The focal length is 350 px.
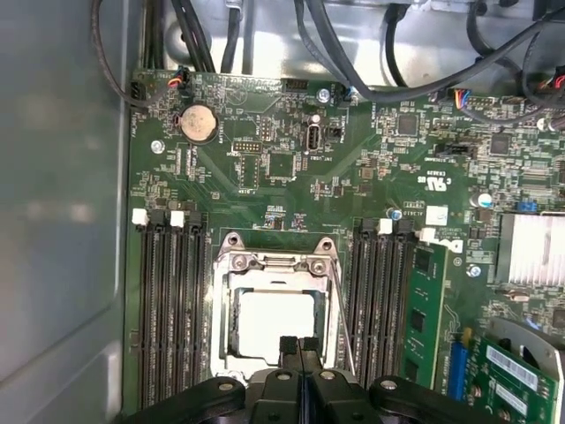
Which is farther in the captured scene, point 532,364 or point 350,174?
point 350,174

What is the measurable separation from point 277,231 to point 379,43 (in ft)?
0.433

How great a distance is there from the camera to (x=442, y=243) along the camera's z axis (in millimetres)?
213

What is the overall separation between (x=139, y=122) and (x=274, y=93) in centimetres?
8.0

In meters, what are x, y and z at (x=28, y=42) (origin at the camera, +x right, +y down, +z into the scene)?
(-0.087, -0.060, 0.120)

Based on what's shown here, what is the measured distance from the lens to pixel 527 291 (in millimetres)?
218

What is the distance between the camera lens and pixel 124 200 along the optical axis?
0.202 metres

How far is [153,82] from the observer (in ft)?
0.658

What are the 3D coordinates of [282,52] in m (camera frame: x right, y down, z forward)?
(0.002, -0.101, 0.216)

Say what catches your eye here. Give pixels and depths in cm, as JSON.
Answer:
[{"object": "green module", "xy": [425, 310], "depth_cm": 19.2}, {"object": "cpu cover", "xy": [269, 263], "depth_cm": 20.4}]

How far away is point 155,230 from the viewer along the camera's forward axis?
19.4 cm

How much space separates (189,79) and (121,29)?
45 mm

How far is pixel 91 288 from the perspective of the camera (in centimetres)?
17.2

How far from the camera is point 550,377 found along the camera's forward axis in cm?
15.1

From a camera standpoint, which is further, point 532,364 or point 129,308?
point 129,308

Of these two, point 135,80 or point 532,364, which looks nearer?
point 532,364

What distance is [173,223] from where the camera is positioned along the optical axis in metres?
0.189

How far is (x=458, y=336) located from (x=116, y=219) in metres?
0.218
